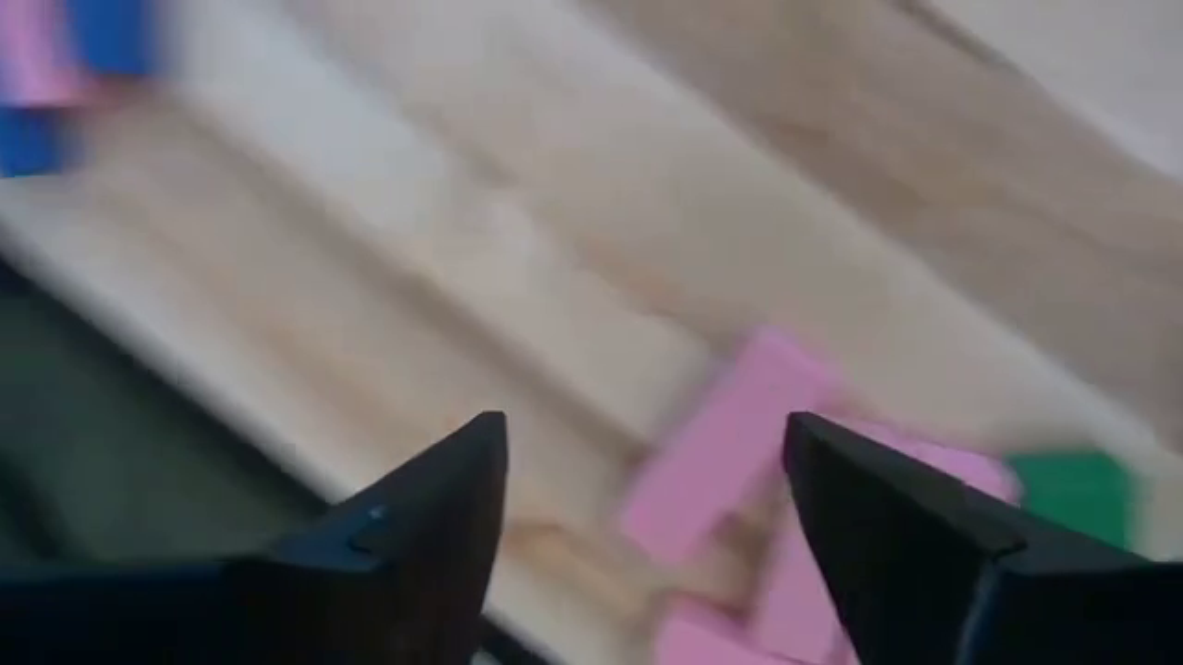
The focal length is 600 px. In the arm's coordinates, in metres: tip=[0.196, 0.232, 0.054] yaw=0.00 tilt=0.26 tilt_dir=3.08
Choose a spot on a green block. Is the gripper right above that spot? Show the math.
Green block: at (1078, 486)
Going straight down, the gripper lands at: (701, 321)
Offset right in the picture ≈ 0.098 m
Offset up in the picture ≈ -0.034 m
Picture right, in the arm's axes = (cos(yaw), sin(yaw)) = (cos(0.00), sin(0.00)) = (1.000, 0.000)
Picture up, in the arm's axes = (-sin(yaw), cos(yaw)) = (0.000, 1.000)
Move = offset right × picture right + offset up × picture up = 0.098 × (1.000, 0.000) + (-0.034) × (0.000, 1.000) = (0.098, -0.034) m
Target = tip + move = (0.196, 0.232) + (0.098, -0.034) = (0.294, 0.198) m
Distance to move = √(0.098² + (-0.034)²) = 0.104 m
Lined up (within 0.02 m)? 0.104 ≥ 0.02, so no
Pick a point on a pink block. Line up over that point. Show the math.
Pink block: at (721, 453)
Going straight down, the gripper lands at: (701, 321)
Offset right in the picture ≈ 0.009 m
Offset up in the picture ≈ -0.041 m
Picture right, in the arm's axes = (cos(yaw), sin(yaw)) = (cos(0.00), sin(0.00)) = (1.000, 0.000)
Picture up, in the arm's axes = (-sin(yaw), cos(yaw)) = (0.000, 1.000)
Move = offset right × picture right + offset up × picture up = 0.009 × (1.000, 0.000) + (-0.041) × (0.000, 1.000) = (0.009, -0.041) m
Target = tip + move = (0.196, 0.232) + (0.009, -0.041) = (0.205, 0.191) m
Distance to move = √(0.009² + (-0.041)²) = 0.042 m
Lined up already (within 0.02 m)? 0.042 ≥ 0.02, so no
